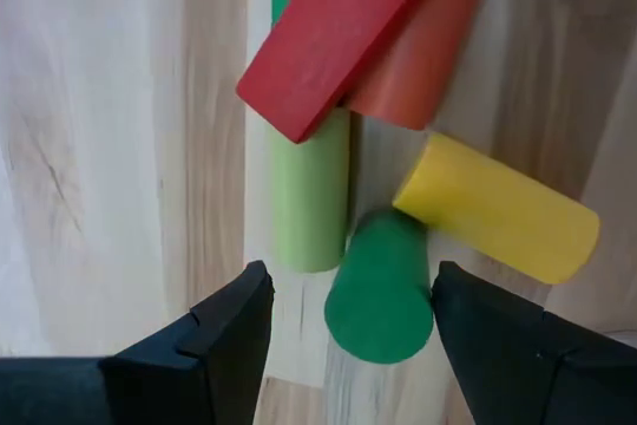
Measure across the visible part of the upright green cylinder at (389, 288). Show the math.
Real span: about 2.9 cm
Opposite edges: (339, 268), (431, 306)
Span in the image = sqrt((431 - 339)^2 + (306 - 268)^2) = 100 px
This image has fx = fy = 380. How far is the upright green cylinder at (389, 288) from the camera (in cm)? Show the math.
Depth = focal length * real span / span in the image = 380 * 2.9 / 100 = 11.0 cm
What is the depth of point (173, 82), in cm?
15.8
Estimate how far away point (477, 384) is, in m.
0.082
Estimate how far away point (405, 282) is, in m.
0.102
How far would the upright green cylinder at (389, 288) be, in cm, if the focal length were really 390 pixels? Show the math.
Depth = focal length * real span / span in the image = 390 * 2.9 / 100 = 11.3 cm
